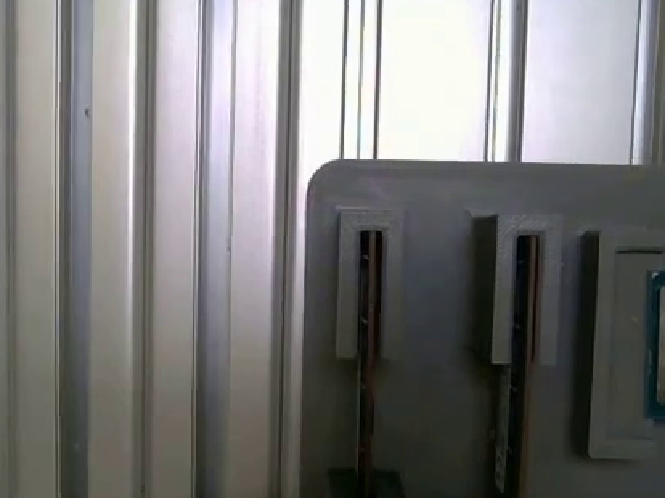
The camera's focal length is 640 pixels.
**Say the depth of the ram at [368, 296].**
The depth is 15.9 cm.

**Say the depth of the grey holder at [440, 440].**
The depth is 16.7 cm.

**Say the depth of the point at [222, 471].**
The depth is 17.5 cm.

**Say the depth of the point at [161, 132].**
The depth is 17.7 cm.

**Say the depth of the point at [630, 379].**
The depth is 15.9 cm.

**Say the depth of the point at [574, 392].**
The depth is 16.6 cm.

